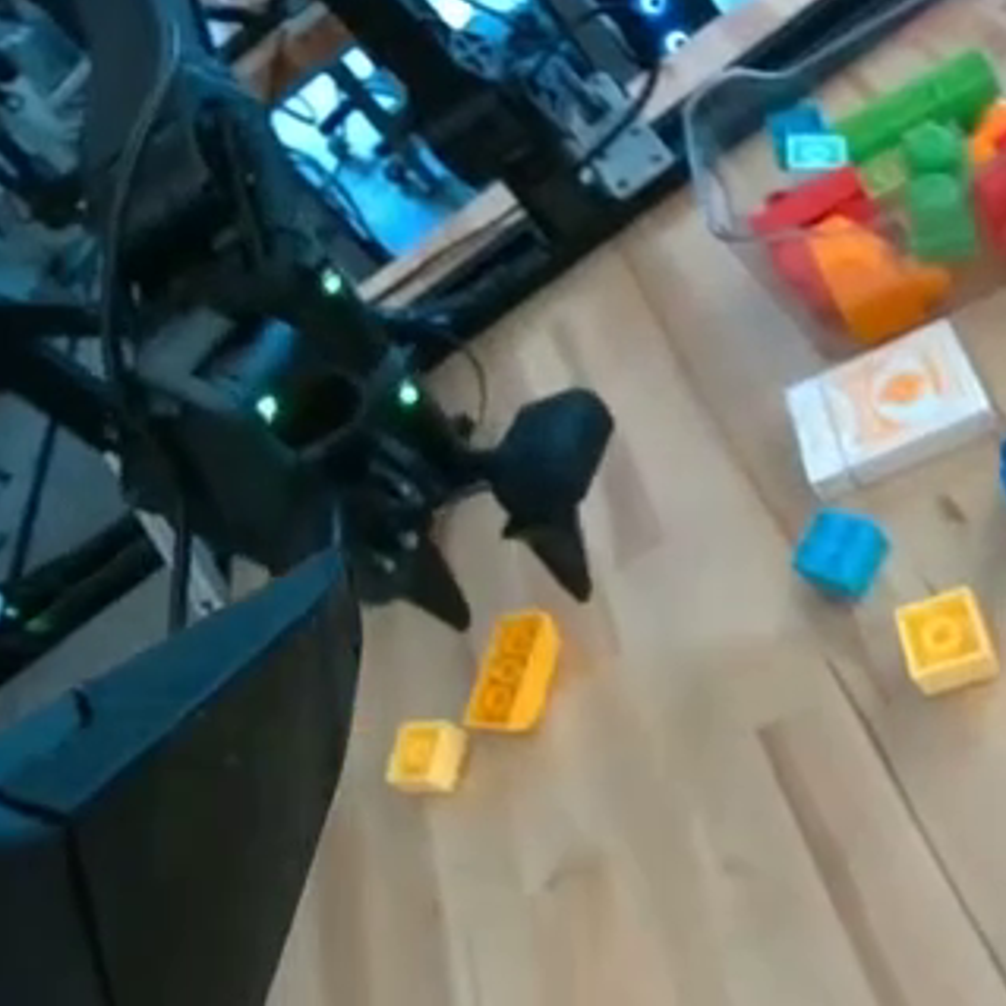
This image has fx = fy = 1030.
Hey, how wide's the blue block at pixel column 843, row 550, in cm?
3.4
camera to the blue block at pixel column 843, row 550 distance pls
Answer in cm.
46.9
